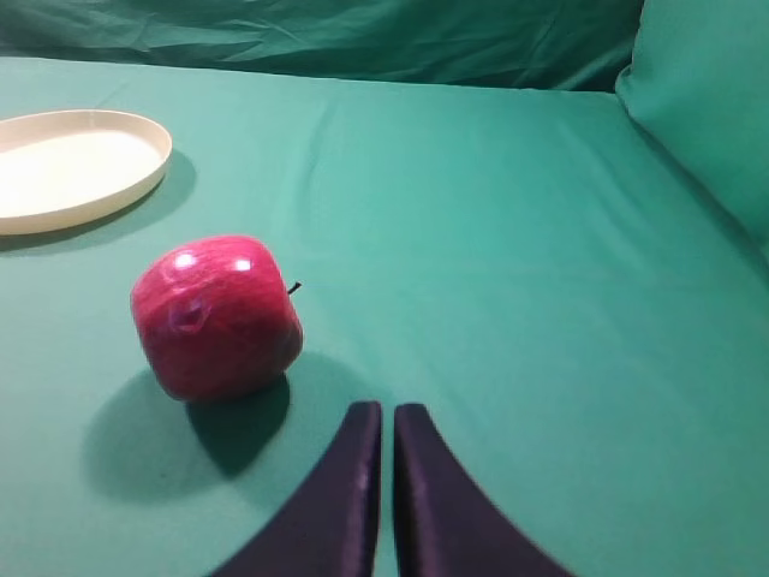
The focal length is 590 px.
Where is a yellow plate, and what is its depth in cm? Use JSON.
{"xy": [72, 162], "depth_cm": 48.3}
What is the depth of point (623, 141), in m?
0.57
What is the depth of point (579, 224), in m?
0.45
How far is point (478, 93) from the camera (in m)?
0.67
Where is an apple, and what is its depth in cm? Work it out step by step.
Location: (218, 315)
Edges: (198, 241), (245, 394)
Apparent size = sqrt((245 - 198)**2 + (394 - 241)**2) = 160 px
Real size ~ 7.4 cm
Distance = focal length * real size / apparent size = 590 * 7.4 / 160 = 27.3 cm
